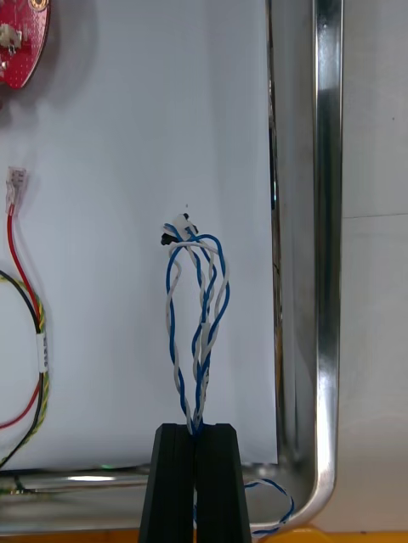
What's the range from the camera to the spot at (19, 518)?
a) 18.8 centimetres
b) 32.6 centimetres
a)
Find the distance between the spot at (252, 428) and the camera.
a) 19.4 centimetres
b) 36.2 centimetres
a)
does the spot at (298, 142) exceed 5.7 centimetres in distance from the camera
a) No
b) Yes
b)
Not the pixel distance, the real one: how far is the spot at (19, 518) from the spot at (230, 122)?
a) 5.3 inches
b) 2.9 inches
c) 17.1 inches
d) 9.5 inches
d)
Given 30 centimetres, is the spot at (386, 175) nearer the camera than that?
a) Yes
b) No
a)
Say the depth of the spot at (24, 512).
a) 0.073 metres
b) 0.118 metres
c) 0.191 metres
c)
